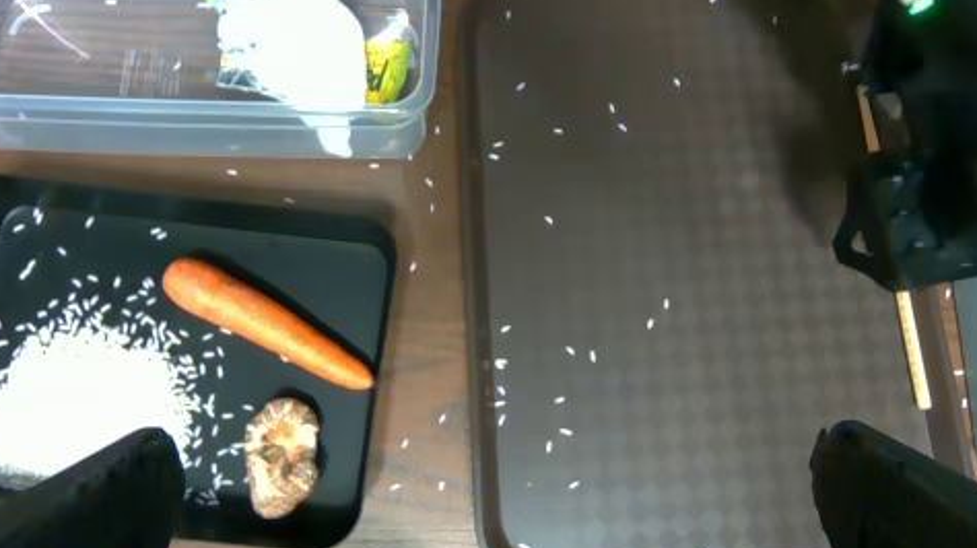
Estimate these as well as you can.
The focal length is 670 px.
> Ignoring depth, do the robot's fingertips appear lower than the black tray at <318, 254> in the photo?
Yes.
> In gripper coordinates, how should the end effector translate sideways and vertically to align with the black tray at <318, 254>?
Left by 11.6 centimetres / down by 13.4 centimetres.
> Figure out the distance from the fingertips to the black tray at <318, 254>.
Approx. 35.2 centimetres.
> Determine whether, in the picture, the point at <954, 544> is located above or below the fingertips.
Below.
